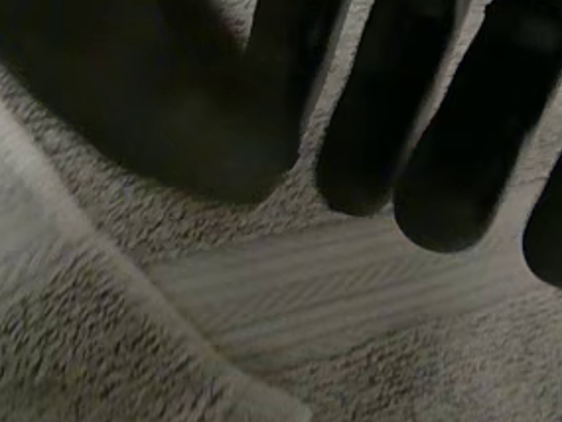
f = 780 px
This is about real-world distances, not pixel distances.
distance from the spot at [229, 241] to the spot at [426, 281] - 6 cm.
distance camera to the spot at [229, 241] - 21 cm.
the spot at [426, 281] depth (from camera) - 22 cm.
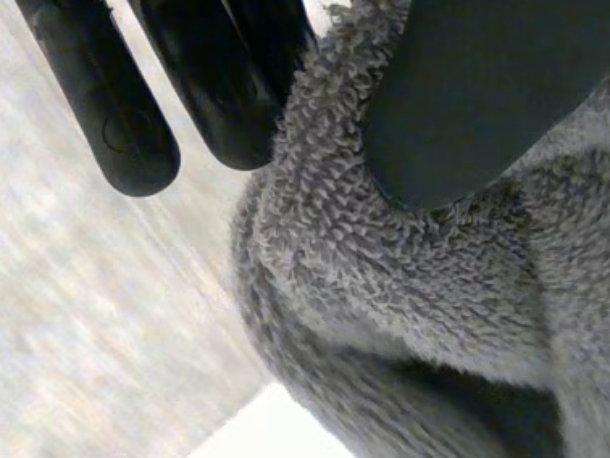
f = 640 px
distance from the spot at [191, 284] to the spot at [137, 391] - 11 cm.
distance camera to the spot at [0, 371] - 59 cm.
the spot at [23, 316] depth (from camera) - 60 cm.
